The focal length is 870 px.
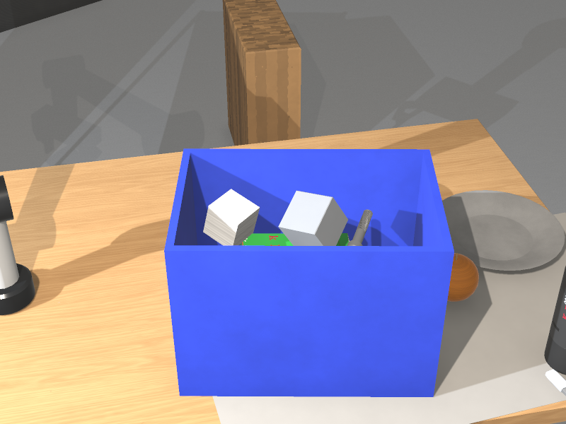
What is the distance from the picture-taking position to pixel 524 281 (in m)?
1.20

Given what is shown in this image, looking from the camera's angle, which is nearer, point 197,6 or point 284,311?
point 284,311

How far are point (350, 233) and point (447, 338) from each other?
0.595 feet

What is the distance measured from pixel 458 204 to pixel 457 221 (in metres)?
0.03

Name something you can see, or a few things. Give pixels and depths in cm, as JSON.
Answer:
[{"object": "plate", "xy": [502, 230], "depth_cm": 128.5}, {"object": "bolt", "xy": [361, 229], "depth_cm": 103.7}]

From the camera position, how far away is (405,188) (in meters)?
1.08

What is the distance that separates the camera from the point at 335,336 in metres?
0.97

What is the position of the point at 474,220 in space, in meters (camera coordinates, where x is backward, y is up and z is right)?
(-1.305, -0.012, 0.287)

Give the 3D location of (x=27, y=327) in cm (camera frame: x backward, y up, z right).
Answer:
(-112.7, -15.0, -33.0)

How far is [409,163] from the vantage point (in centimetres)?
106.2

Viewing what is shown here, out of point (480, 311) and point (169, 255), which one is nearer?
point (169, 255)

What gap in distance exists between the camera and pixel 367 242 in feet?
3.72

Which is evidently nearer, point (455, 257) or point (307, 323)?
point (307, 323)

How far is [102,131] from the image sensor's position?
3089mm

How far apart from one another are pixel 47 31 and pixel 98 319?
9.527 feet

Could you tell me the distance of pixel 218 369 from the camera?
3.292ft

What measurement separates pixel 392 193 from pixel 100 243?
0.45m

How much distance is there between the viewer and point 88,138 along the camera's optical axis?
305.0cm
